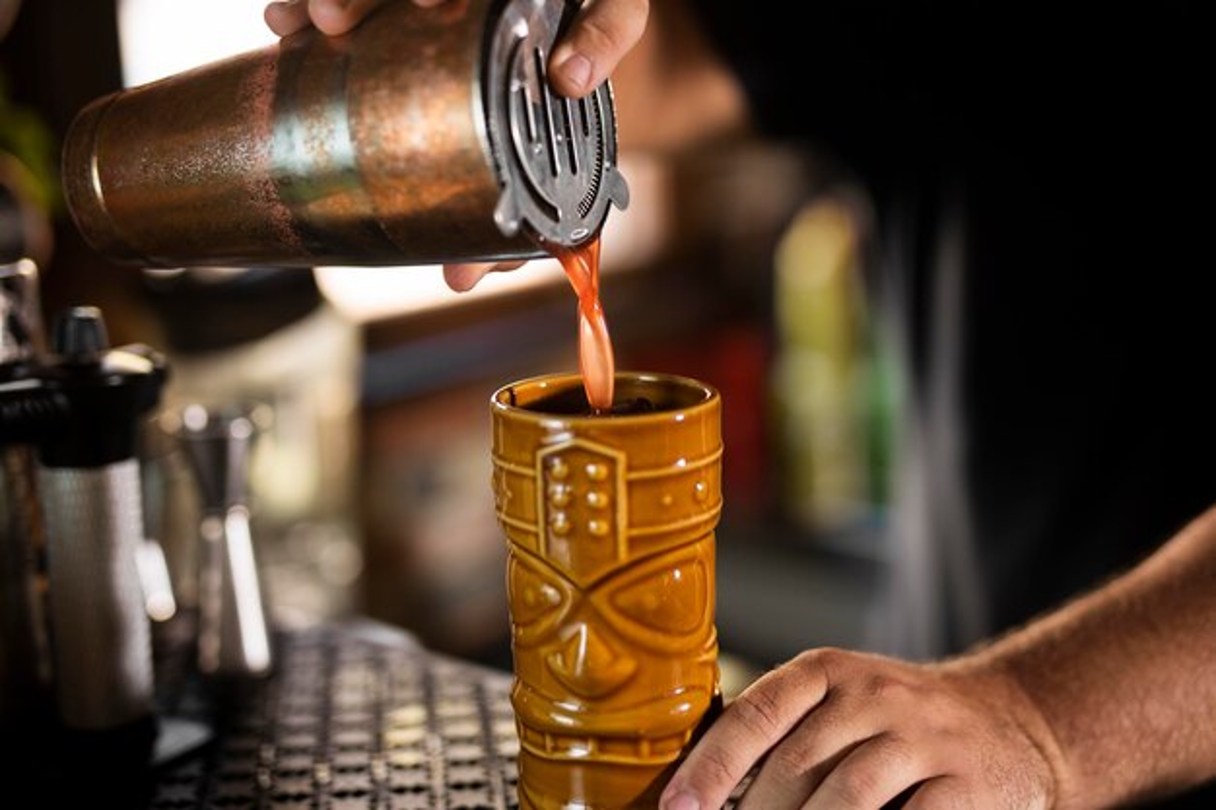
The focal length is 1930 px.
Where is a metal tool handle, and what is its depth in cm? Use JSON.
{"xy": [98, 595], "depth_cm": 76.2}
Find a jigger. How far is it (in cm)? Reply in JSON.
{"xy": [226, 542], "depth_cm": 84.5}
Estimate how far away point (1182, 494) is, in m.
1.041
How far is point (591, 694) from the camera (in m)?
0.631
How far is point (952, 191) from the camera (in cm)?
112.8
